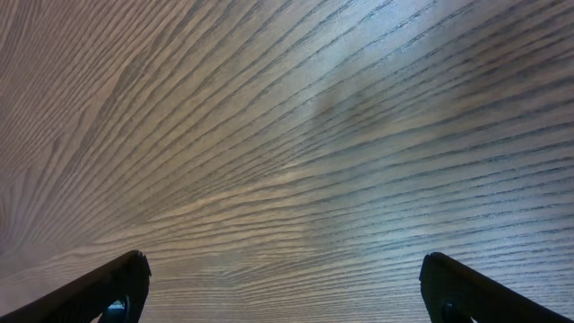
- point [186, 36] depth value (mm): 190
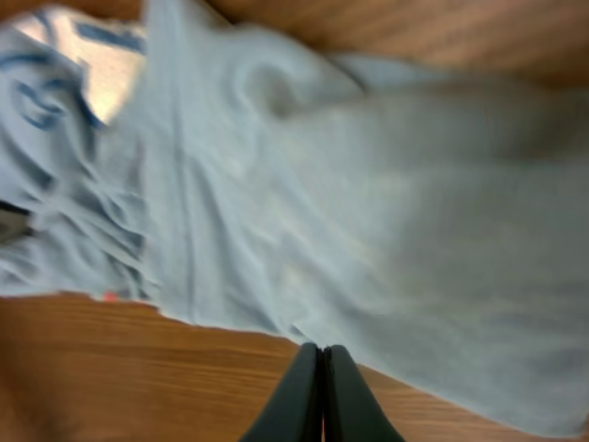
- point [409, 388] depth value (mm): 208
